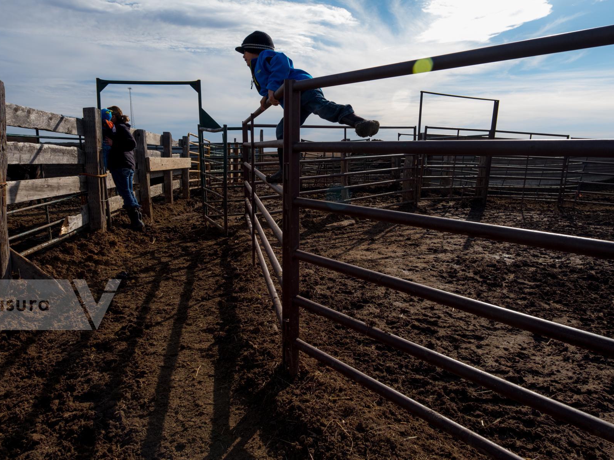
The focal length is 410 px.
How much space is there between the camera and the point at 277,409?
1.99 m

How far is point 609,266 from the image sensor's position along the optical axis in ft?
15.3

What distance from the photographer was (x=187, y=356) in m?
2.69

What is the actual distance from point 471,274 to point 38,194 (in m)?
4.52

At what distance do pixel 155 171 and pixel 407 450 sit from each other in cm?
699

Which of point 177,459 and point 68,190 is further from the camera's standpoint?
point 68,190

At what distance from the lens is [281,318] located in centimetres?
223

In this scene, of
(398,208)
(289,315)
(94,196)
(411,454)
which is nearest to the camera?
(411,454)

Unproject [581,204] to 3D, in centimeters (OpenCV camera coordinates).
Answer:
(699, -65, 1026)

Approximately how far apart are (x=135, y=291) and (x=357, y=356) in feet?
7.73

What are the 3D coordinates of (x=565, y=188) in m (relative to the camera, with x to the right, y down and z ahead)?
(6.63, -1.08, 10.32)

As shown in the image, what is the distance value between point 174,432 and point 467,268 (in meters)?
3.49

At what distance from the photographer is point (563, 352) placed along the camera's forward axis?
264 cm

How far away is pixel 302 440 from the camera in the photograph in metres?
1.77

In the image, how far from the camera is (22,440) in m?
1.92

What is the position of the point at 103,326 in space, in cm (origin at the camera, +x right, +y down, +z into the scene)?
(-154, 73, 313)

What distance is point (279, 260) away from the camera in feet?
15.8

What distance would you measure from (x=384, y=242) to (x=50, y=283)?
13.2ft

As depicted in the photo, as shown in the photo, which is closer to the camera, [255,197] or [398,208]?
[255,197]

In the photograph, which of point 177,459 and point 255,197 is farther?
point 255,197

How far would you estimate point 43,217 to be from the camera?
6.90 metres

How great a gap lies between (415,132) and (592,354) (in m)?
6.75

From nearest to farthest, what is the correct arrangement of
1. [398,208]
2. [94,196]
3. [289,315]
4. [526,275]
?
[289,315] < [526,275] < [94,196] < [398,208]
